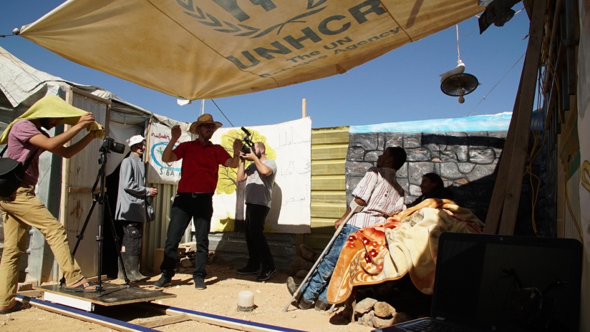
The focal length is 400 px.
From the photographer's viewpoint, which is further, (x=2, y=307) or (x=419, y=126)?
(x=419, y=126)

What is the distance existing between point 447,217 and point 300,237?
302cm

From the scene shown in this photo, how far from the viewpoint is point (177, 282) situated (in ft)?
17.2

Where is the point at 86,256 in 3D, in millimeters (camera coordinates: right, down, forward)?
(-2637, 1143, 5090)

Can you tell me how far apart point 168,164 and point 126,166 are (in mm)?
1321

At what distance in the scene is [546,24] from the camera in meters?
2.88

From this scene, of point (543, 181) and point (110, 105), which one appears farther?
point (110, 105)

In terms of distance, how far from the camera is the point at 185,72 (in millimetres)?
4301

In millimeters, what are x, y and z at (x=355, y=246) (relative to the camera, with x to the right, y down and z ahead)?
(540, 723, 3613)

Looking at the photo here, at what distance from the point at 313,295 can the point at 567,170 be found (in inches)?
96.9

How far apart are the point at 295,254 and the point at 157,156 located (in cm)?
263

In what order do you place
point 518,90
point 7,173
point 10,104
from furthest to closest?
point 10,104
point 7,173
point 518,90

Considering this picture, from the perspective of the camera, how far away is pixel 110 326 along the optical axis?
2975mm

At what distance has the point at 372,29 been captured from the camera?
338cm

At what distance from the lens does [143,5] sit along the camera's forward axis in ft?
10.1

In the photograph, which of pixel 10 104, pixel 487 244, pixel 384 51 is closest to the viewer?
pixel 487 244

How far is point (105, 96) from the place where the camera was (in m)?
5.38

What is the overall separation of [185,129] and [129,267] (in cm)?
254

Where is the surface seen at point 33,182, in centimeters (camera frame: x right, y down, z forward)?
(-232, 15, 357)

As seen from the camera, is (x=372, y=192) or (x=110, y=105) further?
(x=110, y=105)

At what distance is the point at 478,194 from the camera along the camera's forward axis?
506cm

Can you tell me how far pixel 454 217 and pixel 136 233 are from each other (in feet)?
12.9

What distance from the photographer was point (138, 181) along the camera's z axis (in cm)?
532
